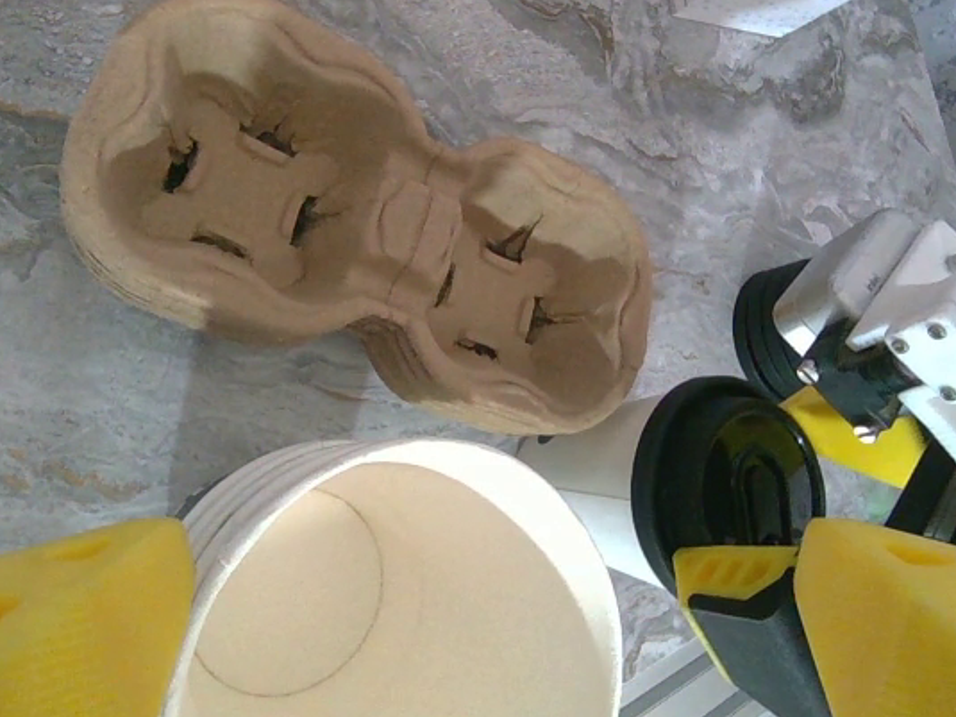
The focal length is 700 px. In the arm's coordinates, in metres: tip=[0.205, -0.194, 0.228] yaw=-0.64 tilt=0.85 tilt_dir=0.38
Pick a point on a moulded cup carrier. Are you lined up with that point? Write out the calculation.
Moulded cup carrier: pixel (351, 240)
Going straight down, the gripper lands at: (213, 498)
Gap right in the picture ≈ 0.025 m
Gap up in the picture ≈ 0.089 m
Picture right, in the arm's axes = (cos(yaw), sin(yaw)) = (cos(-0.64), sin(-0.64)) = (0.802, -0.597)
Picture up, in the arm's axes = (-sin(yaw), cos(yaw)) = (0.597, 0.802)
Move = gap right * picture right + gap up * picture up = 0.025 * (0.802, -0.597) + 0.089 * (0.597, 0.802) = (0.073, 0.056) m
New position = tip + move = (0.205, -0.194) + (0.073, 0.056) = (0.278, -0.138) m
Distance to move = sqrt(0.073^2 + 0.056^2) = 0.092 m
Lined up (within 0.02 m)? 0.092 >= 0.02, so no
